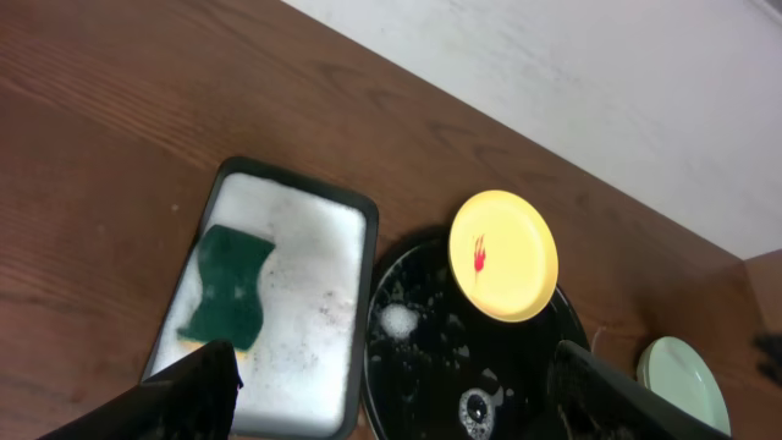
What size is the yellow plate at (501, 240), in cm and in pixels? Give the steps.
Actual size: about 18.7 cm
Edge pixels: (503, 191), (503, 320)
Size in pixels = 320 - 191 = 129 px
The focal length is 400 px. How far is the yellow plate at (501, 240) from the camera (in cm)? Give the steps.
Depth = focal length * actual size / size in pixels = 400 * 18.7 / 129 = 58.0 cm
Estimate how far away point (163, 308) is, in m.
0.37
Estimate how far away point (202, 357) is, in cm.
8.0
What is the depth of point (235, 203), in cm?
43.3
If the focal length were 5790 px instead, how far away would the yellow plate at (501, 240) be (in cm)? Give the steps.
Depth = focal length * actual size / size in pixels = 5790 * 18.7 / 129 = 839.3 cm
